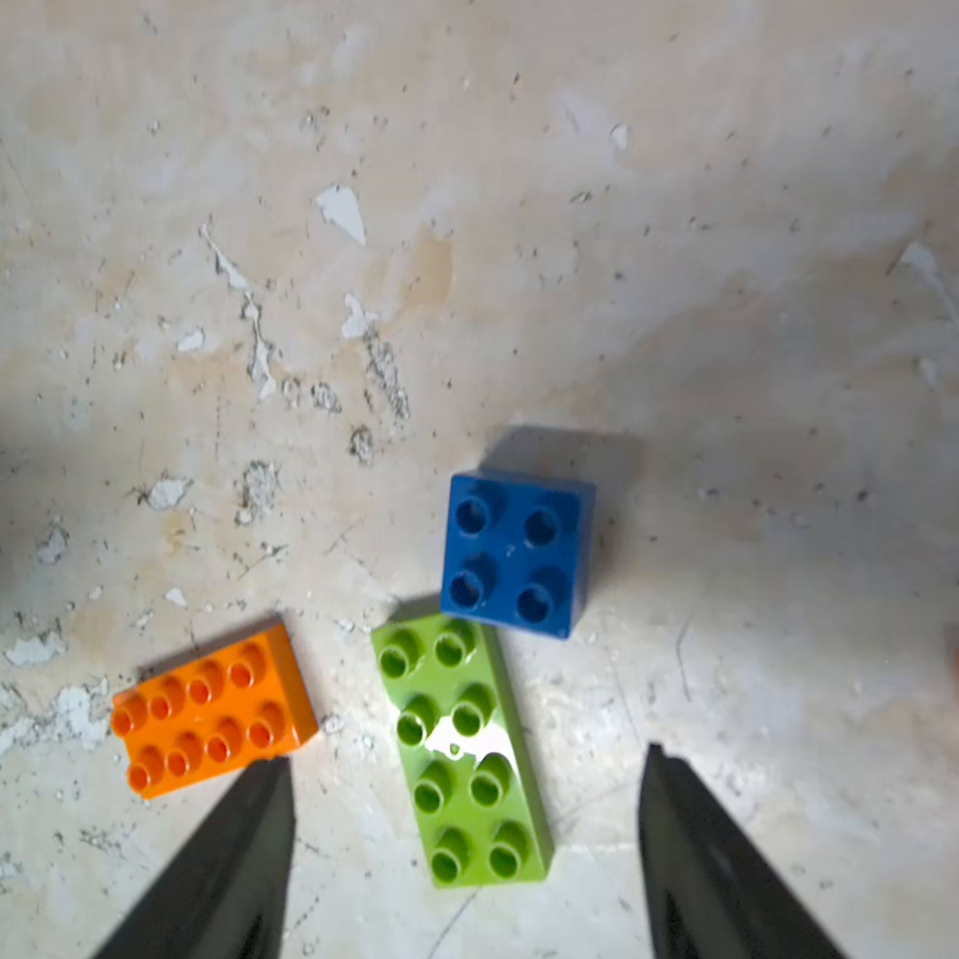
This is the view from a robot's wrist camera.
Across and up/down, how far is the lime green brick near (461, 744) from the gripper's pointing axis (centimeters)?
Right by 0.4 cm, down by 5.3 cm.
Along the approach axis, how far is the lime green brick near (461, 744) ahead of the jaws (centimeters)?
Around 5.2 cm.
